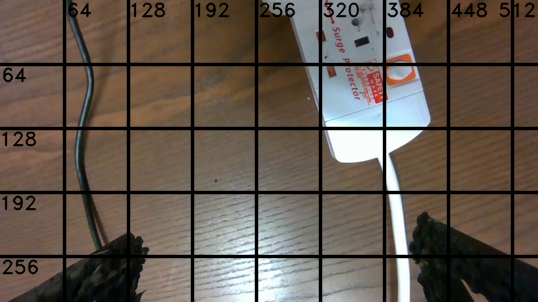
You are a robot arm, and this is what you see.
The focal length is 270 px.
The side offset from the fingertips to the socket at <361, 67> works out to 5.8 cm right.
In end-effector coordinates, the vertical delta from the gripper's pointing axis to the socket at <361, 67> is 4.8 cm up.
